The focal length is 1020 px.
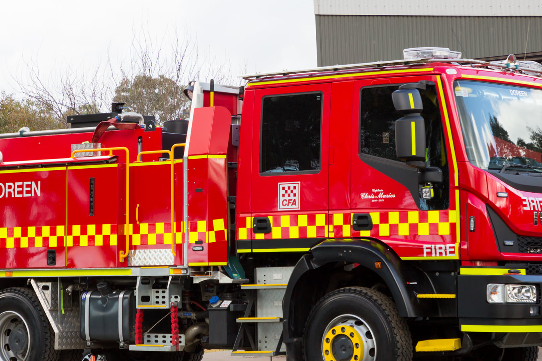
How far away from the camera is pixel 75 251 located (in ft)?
35.9

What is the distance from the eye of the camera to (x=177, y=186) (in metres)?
10.3

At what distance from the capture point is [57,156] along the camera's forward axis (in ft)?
38.1

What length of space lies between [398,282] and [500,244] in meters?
0.89

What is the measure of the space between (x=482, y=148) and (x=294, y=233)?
189 cm

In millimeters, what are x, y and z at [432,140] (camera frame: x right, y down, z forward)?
(1382, -347, 8810)

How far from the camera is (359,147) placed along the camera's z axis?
30.0ft

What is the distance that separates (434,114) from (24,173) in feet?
15.9

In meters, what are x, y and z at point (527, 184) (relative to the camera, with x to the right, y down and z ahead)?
(2.17, 0.03, 8.70)

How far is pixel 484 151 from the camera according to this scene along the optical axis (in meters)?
8.74

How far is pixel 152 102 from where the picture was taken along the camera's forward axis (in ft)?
98.9

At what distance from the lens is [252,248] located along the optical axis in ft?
31.8

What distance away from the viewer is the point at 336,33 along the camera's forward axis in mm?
20172

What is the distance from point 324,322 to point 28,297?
3.84 metres

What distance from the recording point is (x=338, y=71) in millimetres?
9404

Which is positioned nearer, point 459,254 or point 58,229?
point 459,254

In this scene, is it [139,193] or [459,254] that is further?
[139,193]

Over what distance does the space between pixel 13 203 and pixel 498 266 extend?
555cm

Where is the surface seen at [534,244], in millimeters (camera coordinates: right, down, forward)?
(2241, 547, 8744)

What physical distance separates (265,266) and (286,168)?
102 cm
